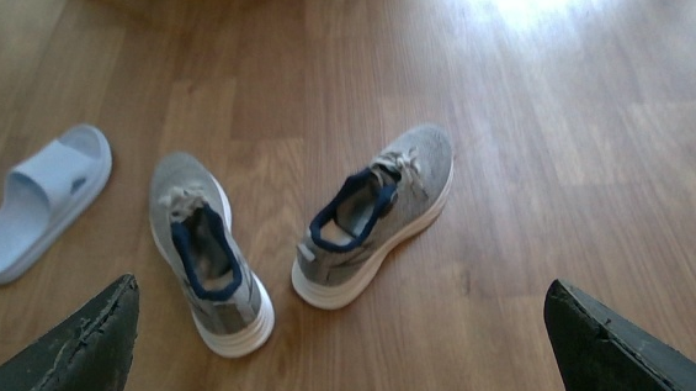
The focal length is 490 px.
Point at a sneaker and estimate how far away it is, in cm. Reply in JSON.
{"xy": [384, 204], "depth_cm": 50.0}
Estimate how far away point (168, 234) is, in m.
0.550
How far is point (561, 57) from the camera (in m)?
0.748
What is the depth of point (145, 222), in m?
0.637
